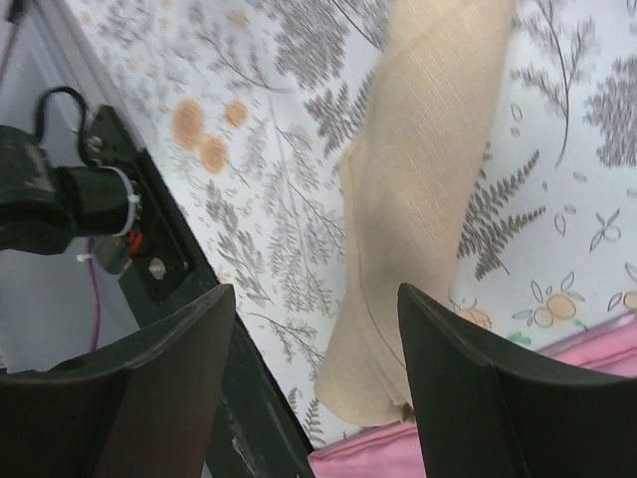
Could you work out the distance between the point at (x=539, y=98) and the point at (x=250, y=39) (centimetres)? around 19.9 centimetres
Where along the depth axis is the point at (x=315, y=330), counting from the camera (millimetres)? around 277 millimetres
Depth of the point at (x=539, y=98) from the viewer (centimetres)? around 18.9 centimetres
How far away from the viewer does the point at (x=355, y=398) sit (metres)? around 0.216 metres
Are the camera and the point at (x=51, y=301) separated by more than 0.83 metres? no
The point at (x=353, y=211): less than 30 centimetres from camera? yes
